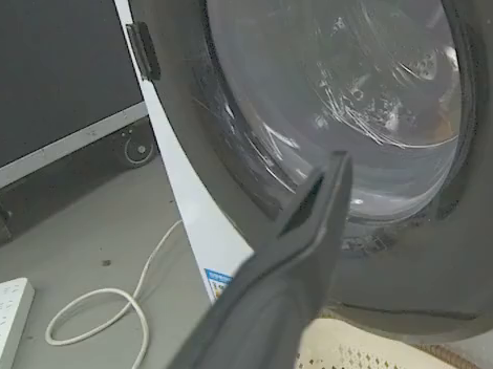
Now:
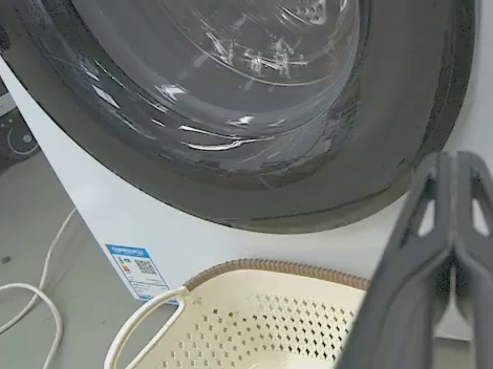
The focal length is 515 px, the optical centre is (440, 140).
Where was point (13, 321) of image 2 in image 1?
[105, 325]
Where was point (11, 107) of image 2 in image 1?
[135, 119]
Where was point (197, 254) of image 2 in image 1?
hidden
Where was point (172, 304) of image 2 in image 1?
hidden
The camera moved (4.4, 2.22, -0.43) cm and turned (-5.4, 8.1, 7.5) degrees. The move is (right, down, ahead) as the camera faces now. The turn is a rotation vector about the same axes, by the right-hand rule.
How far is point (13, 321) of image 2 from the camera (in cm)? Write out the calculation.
Match in image 1: (105, 325)
Lens distortion: too large to triangulate
Depth: about 78.2 cm
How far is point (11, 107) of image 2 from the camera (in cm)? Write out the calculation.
Match in image 1: (135, 119)
Lens distortion: too large to triangulate
Depth: about 115.2 cm
